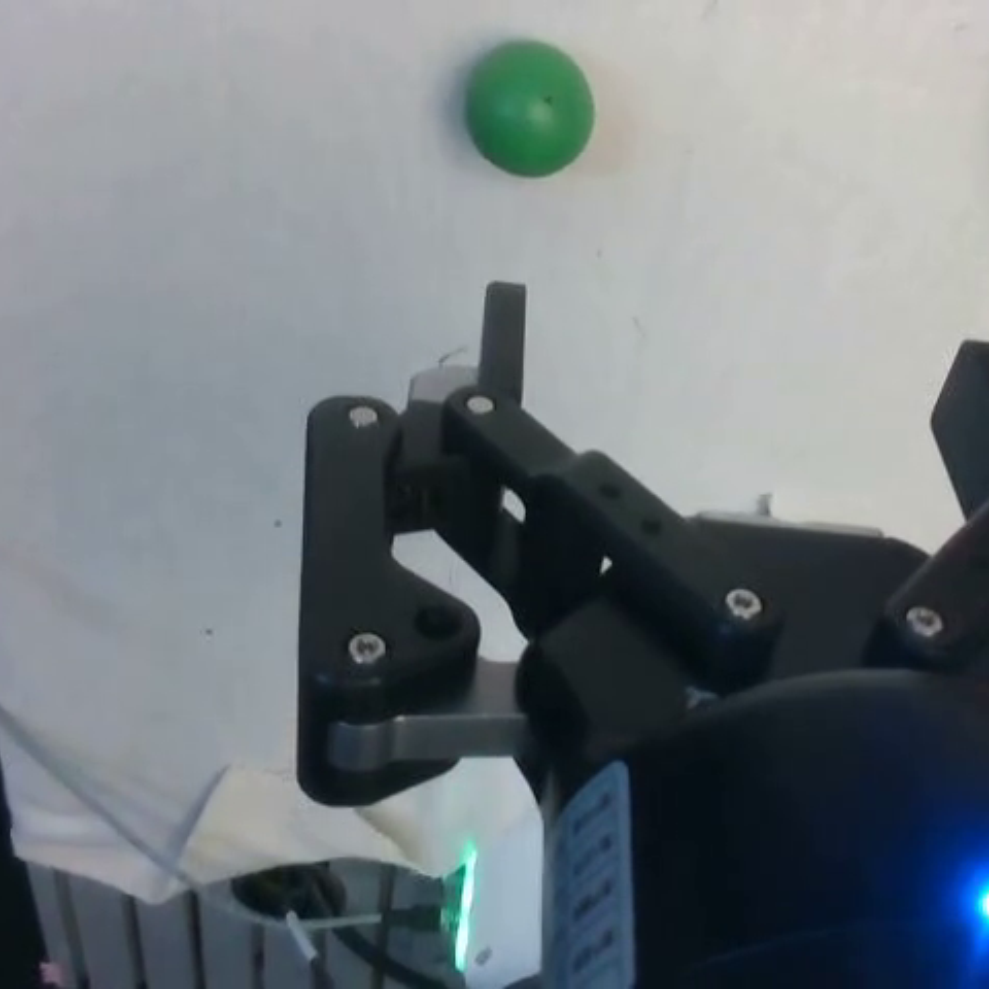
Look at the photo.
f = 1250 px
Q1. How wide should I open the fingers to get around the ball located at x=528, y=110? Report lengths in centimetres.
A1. 4.3 centimetres

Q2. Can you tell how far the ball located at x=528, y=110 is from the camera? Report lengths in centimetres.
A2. 40.9 centimetres

